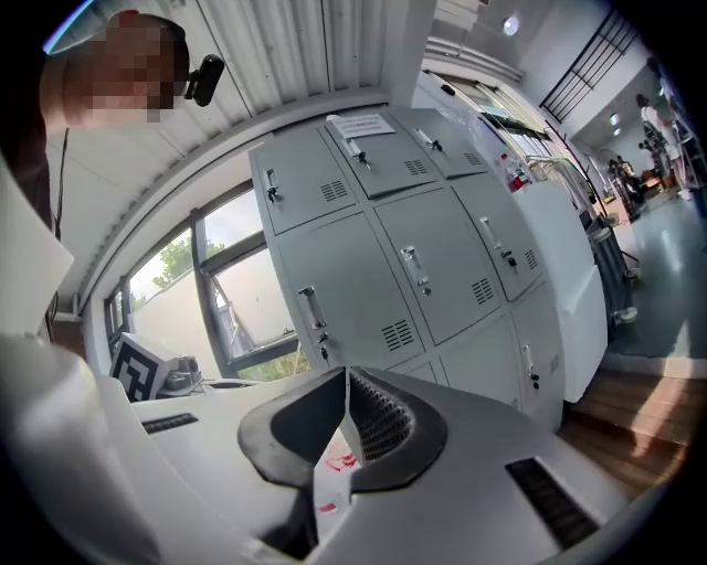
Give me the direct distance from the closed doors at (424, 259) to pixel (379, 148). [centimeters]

About 42.0cm.

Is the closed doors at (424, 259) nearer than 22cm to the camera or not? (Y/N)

N.

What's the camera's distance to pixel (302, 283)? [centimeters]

About 42.6cm.

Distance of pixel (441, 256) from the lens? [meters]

About 0.436m.

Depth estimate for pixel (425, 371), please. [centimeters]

About 39.1cm.

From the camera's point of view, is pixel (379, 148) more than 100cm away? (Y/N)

N.

